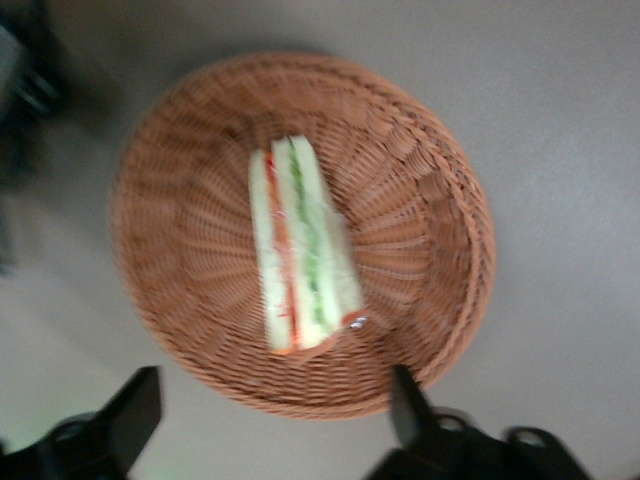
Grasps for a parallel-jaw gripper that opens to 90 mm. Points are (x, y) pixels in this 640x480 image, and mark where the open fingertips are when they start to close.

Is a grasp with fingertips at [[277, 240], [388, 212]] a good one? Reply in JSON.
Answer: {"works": false, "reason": "finger_hits_object"}

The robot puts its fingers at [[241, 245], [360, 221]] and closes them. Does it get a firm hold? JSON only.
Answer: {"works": true}

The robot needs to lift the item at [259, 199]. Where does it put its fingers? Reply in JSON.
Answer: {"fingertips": [[248, 281], [365, 248]]}

